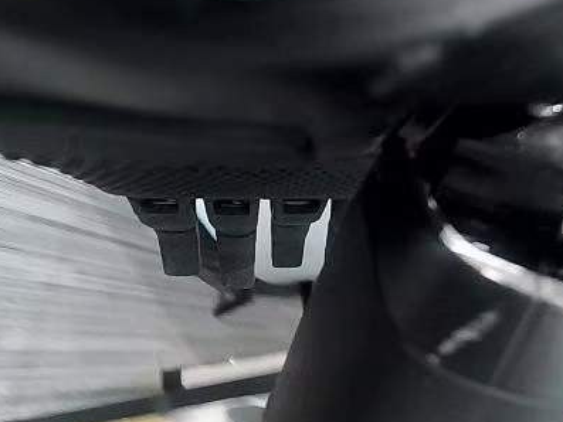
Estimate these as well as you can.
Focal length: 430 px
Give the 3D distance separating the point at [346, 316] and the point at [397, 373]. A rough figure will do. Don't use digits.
One centimetre.

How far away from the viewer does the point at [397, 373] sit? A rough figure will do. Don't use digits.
Six centimetres.

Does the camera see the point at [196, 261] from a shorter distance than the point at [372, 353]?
No.

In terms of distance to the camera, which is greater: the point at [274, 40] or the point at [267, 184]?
The point at [267, 184].

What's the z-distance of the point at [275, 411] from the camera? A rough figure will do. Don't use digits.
Nine centimetres.

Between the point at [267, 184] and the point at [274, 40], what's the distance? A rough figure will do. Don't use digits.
Four centimetres.

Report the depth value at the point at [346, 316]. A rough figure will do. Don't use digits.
Seven centimetres.

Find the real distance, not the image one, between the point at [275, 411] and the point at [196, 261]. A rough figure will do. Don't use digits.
Seven centimetres.

